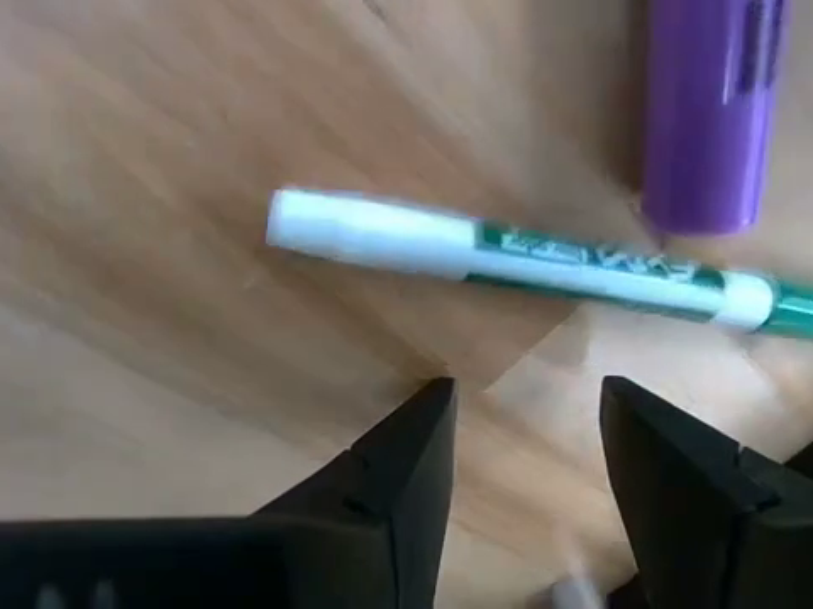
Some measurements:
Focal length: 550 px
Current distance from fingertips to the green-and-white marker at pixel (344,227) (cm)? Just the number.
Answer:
5.1
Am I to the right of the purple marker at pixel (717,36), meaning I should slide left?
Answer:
no
